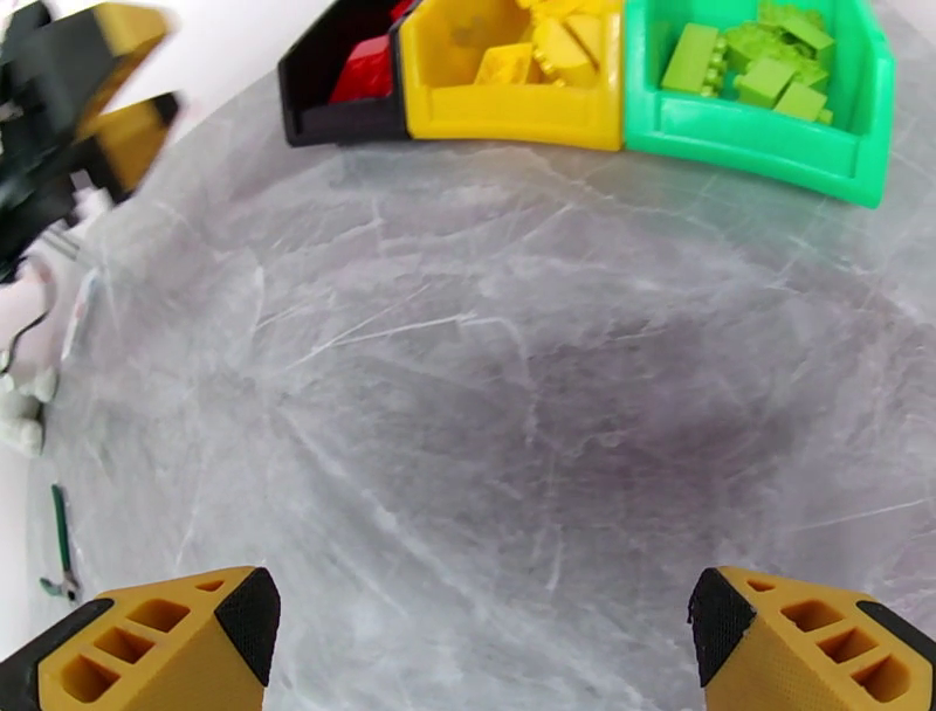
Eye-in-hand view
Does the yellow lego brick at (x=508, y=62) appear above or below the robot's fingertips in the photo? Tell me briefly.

In the photo, the yellow lego brick at (x=508, y=62) is above the robot's fingertips.

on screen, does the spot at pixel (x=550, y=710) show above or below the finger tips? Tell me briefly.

The spot at pixel (x=550, y=710) appears below the finger tips in the frame.

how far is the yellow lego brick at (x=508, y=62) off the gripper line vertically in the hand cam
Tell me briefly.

Nudge it 125 millimetres up.

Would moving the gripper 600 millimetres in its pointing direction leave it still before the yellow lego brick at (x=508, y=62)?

nope

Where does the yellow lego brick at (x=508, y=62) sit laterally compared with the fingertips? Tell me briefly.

About 14 millimetres to the right, I think.

